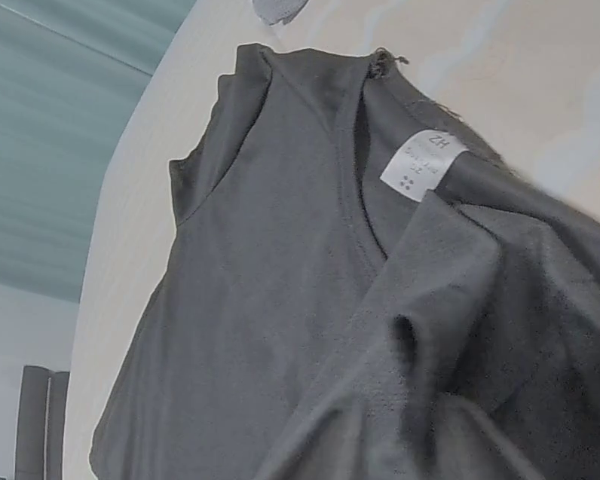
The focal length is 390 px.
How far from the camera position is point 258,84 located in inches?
11.25

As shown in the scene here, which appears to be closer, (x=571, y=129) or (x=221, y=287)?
(x=571, y=129)

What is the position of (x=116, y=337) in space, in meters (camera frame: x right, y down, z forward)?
(-0.264, 0.141, 0.549)

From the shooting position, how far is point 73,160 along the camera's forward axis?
5.998 ft

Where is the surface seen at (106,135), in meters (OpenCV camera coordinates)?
(-0.925, -0.466, 1.761)

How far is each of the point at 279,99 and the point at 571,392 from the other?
24.8 cm

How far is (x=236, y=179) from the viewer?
0.960 ft

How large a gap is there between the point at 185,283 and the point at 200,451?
13.0 centimetres

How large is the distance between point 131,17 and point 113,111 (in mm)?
443

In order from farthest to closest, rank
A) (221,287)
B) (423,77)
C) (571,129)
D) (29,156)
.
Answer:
(29,156) > (221,287) > (423,77) > (571,129)

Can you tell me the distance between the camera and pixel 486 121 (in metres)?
0.131

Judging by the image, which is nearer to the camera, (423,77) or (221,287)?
(423,77)

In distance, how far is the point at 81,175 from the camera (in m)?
1.905

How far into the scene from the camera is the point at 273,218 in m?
0.232

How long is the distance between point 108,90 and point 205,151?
1.542 metres

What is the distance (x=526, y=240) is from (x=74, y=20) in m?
1.810

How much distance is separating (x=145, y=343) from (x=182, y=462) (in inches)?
5.98

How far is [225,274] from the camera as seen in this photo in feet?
0.879

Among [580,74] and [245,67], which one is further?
[245,67]

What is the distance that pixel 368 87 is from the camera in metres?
0.180

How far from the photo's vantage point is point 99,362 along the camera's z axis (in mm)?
627

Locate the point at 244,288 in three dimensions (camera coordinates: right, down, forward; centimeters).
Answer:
(-3.4, 3.0, 24.1)

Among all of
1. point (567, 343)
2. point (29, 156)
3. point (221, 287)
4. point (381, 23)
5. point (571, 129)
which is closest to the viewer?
point (567, 343)
